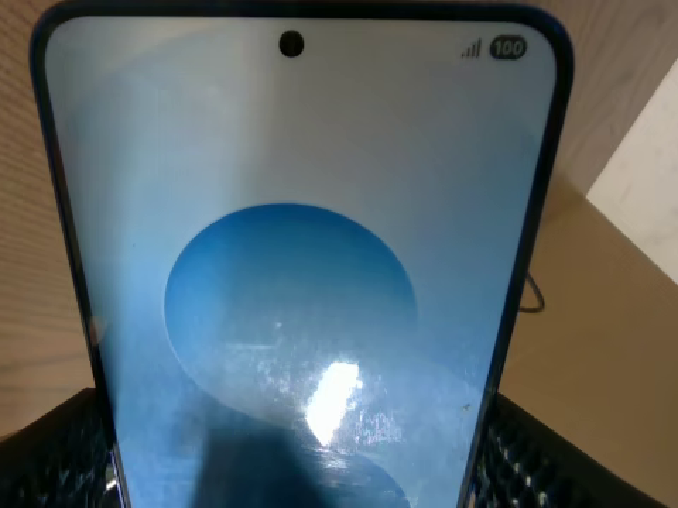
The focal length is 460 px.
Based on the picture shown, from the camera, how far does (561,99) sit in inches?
2.68

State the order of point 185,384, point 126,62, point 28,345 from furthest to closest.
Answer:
point 28,345
point 185,384
point 126,62

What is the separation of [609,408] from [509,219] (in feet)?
2.739

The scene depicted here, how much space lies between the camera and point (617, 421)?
0.755 meters

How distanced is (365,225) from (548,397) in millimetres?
830

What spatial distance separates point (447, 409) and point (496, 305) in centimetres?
2.3

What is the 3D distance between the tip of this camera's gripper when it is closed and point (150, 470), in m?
0.033

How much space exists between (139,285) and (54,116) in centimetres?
3.0

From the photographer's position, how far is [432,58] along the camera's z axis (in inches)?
2.61

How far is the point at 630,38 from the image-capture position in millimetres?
381

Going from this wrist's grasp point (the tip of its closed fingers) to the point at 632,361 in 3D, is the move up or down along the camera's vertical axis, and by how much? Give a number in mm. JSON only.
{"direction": "down", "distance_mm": 139}

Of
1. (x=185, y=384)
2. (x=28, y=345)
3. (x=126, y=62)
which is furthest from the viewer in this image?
(x=28, y=345)

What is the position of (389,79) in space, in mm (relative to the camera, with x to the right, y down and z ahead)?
(7, -25, 67)

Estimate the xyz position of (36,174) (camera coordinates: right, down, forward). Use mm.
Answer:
(-113, -30, 161)

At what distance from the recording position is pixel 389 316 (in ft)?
0.268

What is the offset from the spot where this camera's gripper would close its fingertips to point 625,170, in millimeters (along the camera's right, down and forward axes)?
(424, -156, 610)

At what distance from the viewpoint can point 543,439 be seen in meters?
0.074

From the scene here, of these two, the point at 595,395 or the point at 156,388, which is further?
the point at 595,395

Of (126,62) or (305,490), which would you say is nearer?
(126,62)

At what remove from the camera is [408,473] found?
0.313ft

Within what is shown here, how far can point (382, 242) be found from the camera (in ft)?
0.251

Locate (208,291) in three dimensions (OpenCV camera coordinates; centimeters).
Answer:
(-2.3, 0.7, 7.9)

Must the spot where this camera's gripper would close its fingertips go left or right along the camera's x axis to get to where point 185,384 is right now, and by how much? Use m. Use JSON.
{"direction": "left", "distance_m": 0.020}

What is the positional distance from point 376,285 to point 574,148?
0.556 meters

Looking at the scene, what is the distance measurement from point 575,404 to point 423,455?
0.803 metres

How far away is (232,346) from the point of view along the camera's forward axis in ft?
0.273

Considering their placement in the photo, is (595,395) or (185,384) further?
(595,395)
